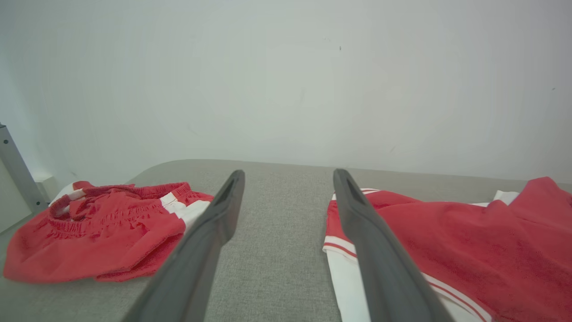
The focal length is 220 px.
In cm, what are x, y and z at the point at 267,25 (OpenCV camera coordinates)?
(-4.3, -35.5, 51.8)

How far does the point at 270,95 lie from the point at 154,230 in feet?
1.509

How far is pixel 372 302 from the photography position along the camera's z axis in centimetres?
6.4

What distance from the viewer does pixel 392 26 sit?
49.3 cm

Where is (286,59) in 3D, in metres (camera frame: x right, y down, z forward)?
(0.001, -0.284, 0.549)

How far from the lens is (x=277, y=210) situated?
32.4cm

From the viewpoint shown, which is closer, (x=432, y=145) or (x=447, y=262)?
(x=447, y=262)

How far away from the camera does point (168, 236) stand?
8.93 inches

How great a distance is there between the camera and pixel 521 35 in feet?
1.514

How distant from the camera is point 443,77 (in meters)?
0.533

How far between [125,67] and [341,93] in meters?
0.602

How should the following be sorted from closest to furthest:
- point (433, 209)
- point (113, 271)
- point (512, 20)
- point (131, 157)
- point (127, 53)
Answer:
point (113, 271), point (433, 209), point (512, 20), point (127, 53), point (131, 157)

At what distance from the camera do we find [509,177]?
61.6cm

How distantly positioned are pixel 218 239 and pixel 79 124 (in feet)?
2.898

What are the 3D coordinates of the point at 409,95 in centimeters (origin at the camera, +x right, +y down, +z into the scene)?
(32.4, -19.8, 55.8)

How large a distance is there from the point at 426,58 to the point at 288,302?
0.616 metres

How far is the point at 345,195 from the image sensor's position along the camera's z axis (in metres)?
0.089

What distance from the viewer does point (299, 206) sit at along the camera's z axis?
1.093 ft

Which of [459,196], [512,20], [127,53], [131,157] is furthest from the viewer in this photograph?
[131,157]

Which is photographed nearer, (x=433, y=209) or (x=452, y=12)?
(x=433, y=209)

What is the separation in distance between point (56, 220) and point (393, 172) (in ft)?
1.881

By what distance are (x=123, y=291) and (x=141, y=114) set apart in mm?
584
